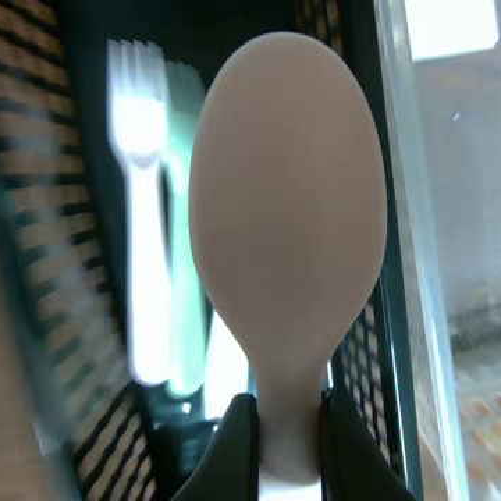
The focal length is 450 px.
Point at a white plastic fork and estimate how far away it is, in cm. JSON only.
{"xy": [135, 64], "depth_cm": 20.4}
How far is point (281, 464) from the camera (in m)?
0.088
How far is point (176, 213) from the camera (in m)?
0.215
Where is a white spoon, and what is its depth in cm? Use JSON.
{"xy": [287, 180], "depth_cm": 7.5}
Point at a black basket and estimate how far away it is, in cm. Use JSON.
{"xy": [49, 195], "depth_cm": 16.8}
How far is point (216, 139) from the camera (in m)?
0.075
